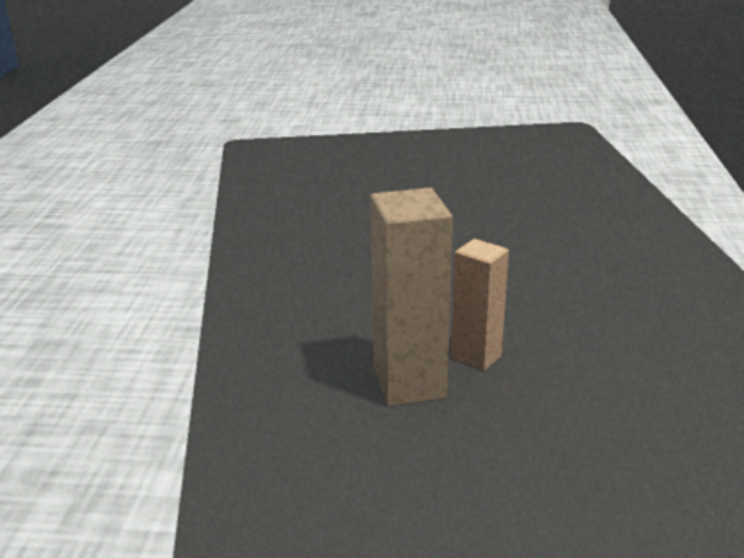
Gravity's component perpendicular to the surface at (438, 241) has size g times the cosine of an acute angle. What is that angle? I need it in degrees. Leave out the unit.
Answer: 90
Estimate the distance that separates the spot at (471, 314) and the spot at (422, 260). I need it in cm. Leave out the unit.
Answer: 5
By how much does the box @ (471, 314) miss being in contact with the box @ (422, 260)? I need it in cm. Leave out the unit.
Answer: 1
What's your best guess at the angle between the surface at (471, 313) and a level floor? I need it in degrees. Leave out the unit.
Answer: 90
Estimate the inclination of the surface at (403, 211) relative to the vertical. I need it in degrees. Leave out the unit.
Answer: 89
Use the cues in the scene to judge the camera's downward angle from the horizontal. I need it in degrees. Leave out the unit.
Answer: 29
